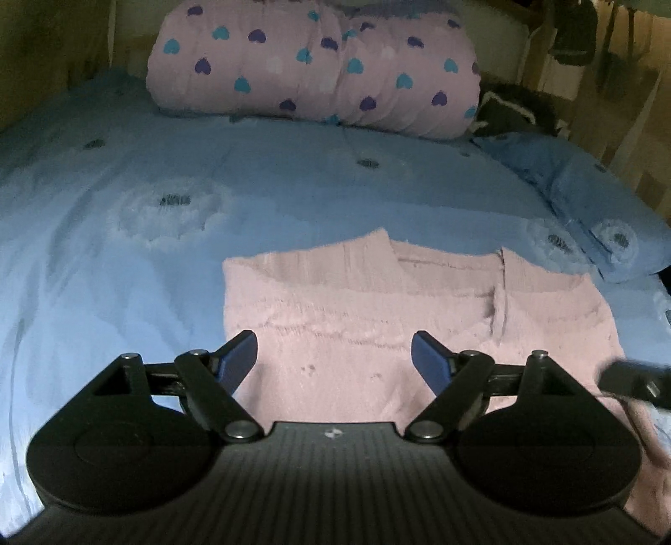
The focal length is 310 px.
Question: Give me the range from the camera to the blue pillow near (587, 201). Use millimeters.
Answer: The camera is 530mm from the blue pillow near (587, 201).

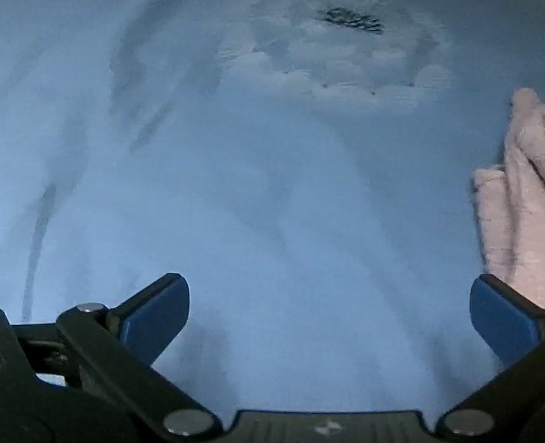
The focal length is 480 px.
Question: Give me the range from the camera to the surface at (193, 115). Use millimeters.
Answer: The camera is 266mm from the surface at (193, 115).

